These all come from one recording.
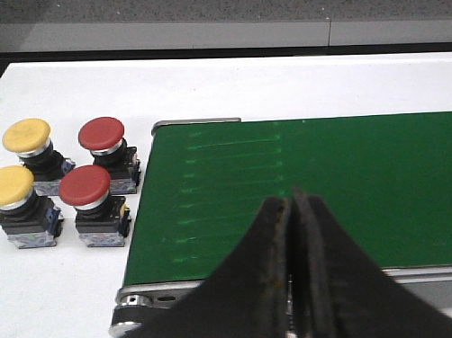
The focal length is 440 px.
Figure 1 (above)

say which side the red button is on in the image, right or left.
left

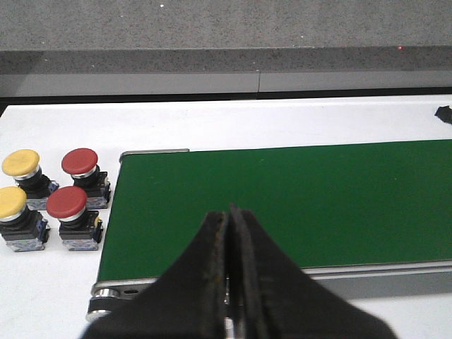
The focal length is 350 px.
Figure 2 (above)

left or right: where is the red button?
left

